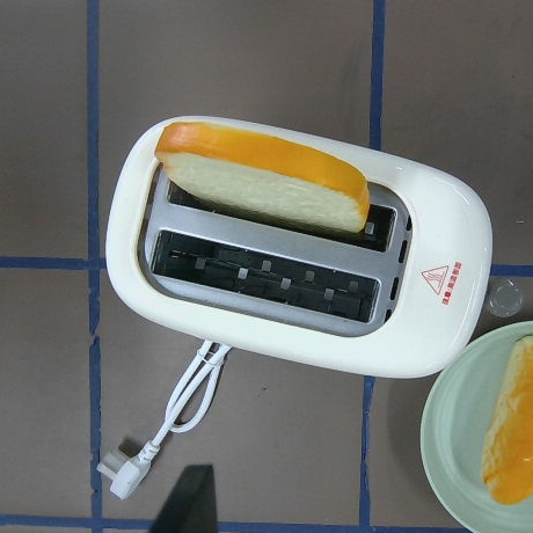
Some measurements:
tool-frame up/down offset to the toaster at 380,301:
Up 31 millimetres.
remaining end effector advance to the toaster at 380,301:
150 millimetres.
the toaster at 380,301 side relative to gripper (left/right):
Right.
